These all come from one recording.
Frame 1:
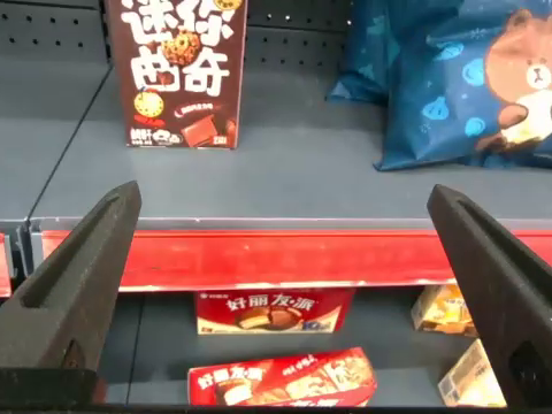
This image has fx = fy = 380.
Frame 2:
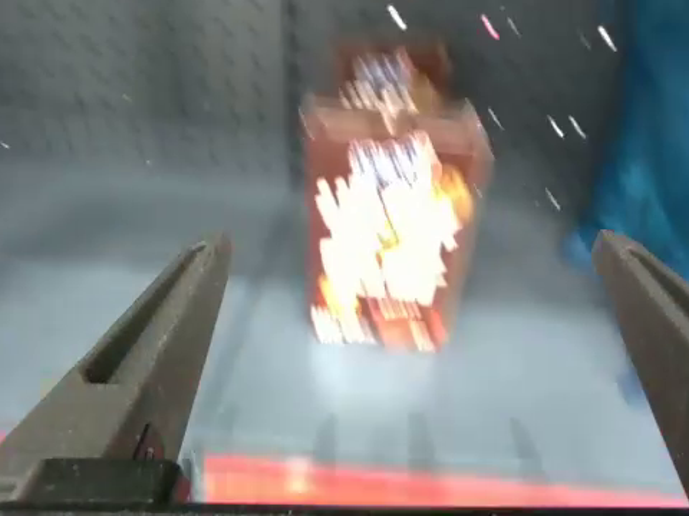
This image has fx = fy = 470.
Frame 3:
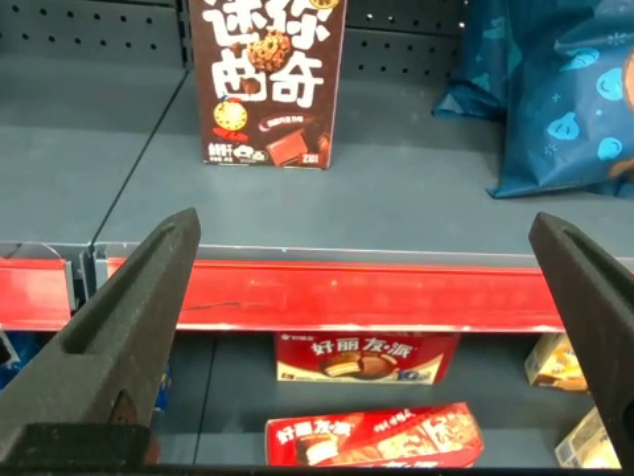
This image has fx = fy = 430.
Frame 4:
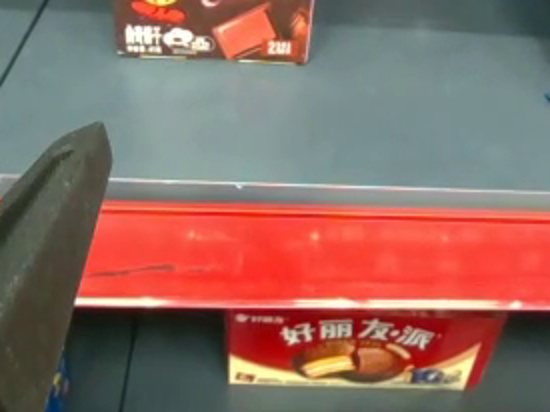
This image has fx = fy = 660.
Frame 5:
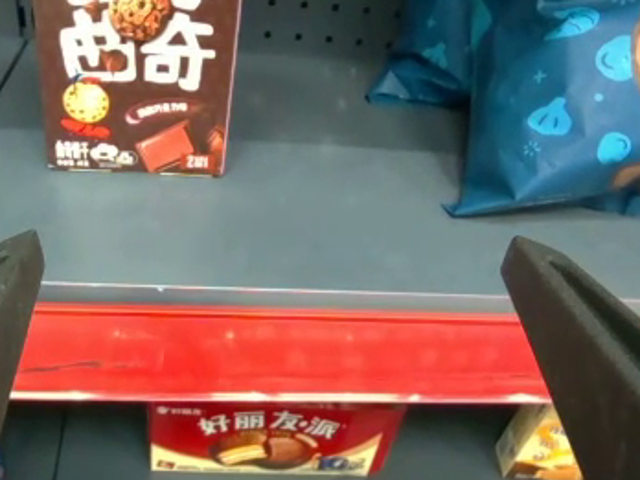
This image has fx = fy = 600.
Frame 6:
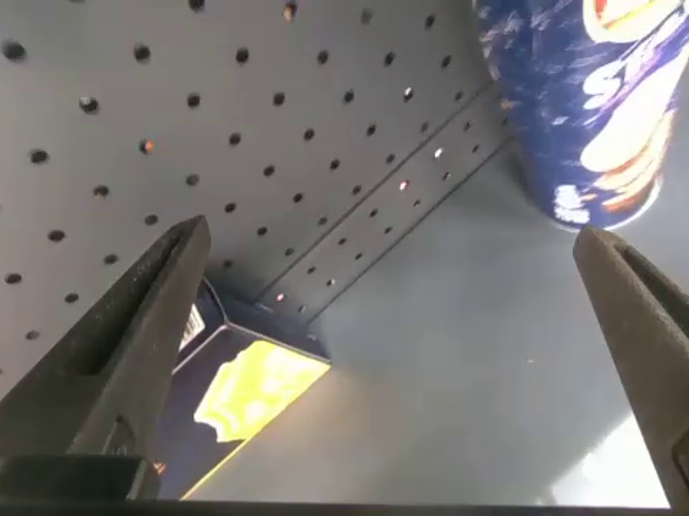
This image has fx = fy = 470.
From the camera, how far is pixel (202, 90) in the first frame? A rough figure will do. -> The distance between the camera and pixel (202, 90) in the first frame comes out to 29 cm.
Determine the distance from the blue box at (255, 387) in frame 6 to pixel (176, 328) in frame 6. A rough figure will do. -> The estimated distance from pixel (176, 328) in frame 6 to the blue box at (255, 387) in frame 6 is 16 cm.
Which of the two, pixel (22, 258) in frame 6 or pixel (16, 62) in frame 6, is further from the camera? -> Out of pixel (22, 258) in frame 6 and pixel (16, 62) in frame 6, the one further from the camera is pixel (22, 258) in frame 6.
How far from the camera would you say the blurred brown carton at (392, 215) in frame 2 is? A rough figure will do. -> The camera sees the blurred brown carton at (392, 215) in frame 2 at a depth of 26 cm.
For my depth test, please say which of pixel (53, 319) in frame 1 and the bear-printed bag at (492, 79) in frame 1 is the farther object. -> Comparing pixel (53, 319) in frame 1 with the bear-printed bag at (492, 79) in frame 1, the object at greater depth is the bear-printed bag at (492, 79) in frame 1.
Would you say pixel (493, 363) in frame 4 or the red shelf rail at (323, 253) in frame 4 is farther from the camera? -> From the camera's viewpoint, the farther of pixel (493, 363) in frame 4 and the red shelf rail at (323, 253) in frame 4 is pixel (493, 363) in frame 4.
